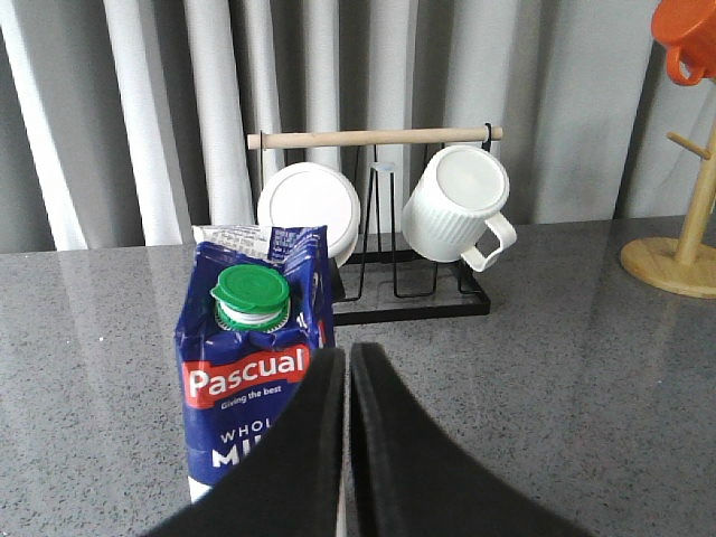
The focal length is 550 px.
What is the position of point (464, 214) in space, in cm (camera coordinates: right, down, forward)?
(9.2, -2.6, 47.4)

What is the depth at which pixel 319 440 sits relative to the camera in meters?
0.077

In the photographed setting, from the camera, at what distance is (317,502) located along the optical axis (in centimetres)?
6.4

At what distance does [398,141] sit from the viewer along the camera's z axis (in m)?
0.533

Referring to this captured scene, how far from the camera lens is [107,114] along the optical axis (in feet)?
2.192

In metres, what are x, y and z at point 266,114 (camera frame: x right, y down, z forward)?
(-0.107, -0.152, 0.646)

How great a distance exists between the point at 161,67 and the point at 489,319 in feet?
1.502

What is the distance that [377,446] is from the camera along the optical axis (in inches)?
3.00

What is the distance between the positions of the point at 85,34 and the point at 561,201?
25.05 inches

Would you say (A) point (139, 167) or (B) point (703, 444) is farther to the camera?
(A) point (139, 167)

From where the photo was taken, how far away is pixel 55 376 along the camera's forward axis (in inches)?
18.77

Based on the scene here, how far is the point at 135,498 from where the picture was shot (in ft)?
1.204

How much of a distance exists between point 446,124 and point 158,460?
511 mm

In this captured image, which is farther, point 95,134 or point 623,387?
point 95,134

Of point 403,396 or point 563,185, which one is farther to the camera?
point 563,185

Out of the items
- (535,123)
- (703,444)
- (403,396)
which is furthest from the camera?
(535,123)

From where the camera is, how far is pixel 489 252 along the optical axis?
0.621m

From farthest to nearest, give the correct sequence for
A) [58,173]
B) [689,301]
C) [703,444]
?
[58,173]
[689,301]
[703,444]

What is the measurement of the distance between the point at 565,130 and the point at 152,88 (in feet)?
1.698

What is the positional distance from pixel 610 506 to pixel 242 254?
29.5 cm

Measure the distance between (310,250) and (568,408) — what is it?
0.976ft

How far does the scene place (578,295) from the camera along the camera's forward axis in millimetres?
602

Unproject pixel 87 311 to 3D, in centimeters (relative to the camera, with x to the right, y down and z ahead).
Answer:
(-27.8, 7.0, 56.9)
